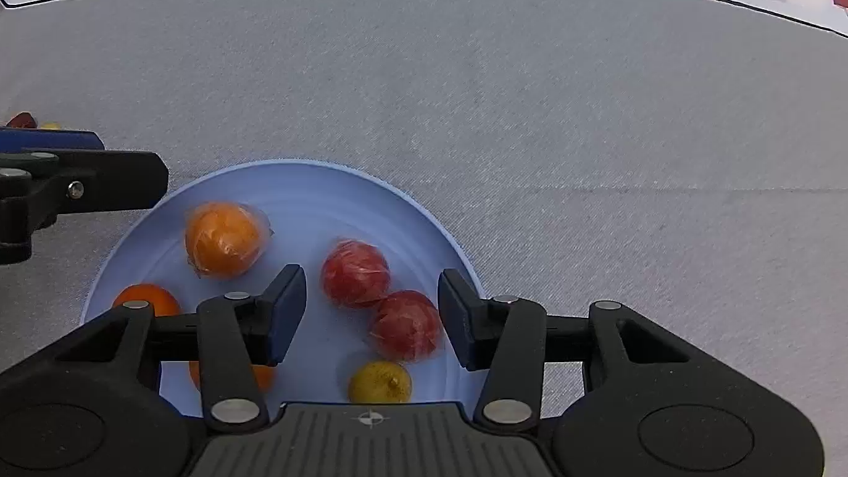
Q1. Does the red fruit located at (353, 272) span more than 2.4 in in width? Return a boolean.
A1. false

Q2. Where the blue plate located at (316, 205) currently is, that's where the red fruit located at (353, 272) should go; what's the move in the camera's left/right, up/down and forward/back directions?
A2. 0.8 in left, 1.1 in up, 1.3 in forward

